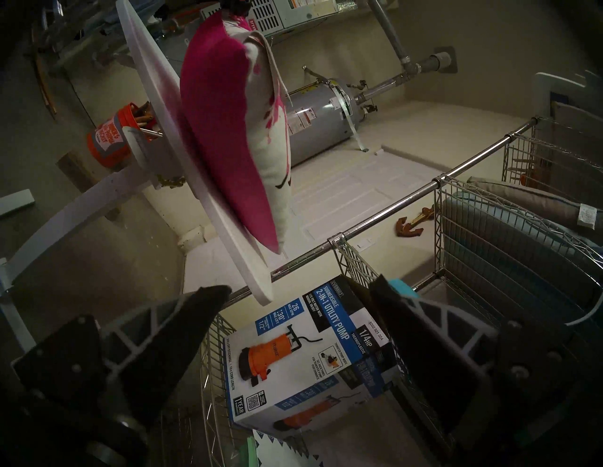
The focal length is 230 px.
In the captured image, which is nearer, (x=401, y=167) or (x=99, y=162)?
(x=99, y=162)

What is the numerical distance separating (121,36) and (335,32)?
6.872 ft

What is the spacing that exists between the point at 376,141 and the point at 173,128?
218.7cm

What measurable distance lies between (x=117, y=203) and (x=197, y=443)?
0.854 metres

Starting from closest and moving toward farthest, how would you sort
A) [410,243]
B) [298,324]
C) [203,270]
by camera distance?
[298,324]
[410,243]
[203,270]

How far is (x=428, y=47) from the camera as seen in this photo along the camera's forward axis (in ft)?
6.838

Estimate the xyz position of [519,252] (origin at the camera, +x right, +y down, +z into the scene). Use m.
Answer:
(0.545, 0.062, 0.472)

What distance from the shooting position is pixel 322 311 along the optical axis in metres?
0.488

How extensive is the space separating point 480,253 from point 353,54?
8.796 ft

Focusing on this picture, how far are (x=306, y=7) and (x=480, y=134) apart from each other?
1698mm

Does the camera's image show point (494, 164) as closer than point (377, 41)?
Yes

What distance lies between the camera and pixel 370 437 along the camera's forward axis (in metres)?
0.590

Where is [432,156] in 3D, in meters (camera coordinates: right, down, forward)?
(1.020, -0.543, 1.643)

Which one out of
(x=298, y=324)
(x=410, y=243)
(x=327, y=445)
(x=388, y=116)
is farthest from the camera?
(x=388, y=116)

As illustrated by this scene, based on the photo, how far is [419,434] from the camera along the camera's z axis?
54.4cm

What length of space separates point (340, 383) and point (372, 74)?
310.1 cm

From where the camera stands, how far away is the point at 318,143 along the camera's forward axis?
222.1 centimetres

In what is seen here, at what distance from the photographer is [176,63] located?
149.0 cm

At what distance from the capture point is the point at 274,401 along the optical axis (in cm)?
37.3

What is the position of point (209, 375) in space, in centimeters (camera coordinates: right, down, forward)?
(-17.7, 29.8, 42.4)

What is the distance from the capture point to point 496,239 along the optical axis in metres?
0.530

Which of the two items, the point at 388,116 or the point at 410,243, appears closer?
the point at 410,243

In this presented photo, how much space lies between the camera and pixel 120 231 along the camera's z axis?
3.895 feet
